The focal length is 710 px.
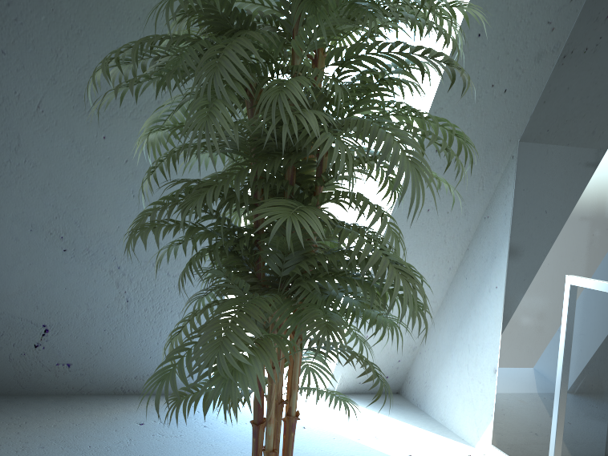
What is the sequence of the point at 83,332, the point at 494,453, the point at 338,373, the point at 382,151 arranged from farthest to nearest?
1. the point at 338,373
2. the point at 83,332
3. the point at 494,453
4. the point at 382,151

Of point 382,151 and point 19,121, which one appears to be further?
point 19,121

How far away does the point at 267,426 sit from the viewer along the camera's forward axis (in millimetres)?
1852

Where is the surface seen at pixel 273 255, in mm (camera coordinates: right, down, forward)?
(-76, 69, 1783)

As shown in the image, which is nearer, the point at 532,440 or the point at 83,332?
the point at 532,440

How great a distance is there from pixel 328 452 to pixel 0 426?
1.42 meters

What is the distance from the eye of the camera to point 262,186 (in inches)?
73.7

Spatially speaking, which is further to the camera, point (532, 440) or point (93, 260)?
point (93, 260)

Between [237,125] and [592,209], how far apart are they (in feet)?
5.01

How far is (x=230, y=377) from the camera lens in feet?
4.64

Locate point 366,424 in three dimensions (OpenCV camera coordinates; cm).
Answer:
(30, 95, 341)

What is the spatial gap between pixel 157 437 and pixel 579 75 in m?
2.22

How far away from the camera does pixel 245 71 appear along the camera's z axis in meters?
1.55

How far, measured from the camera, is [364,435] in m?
3.24

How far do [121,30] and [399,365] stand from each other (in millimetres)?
2327

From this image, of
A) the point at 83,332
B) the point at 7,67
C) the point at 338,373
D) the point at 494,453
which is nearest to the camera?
the point at 7,67

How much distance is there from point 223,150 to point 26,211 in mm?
1365

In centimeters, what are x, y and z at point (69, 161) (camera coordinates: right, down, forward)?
(-89, -25, 270)

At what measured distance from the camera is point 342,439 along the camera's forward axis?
10.4 feet

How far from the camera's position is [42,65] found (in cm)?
245

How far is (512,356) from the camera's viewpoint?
9.62 ft

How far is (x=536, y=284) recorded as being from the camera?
2.81 m

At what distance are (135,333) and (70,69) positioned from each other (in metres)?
1.38
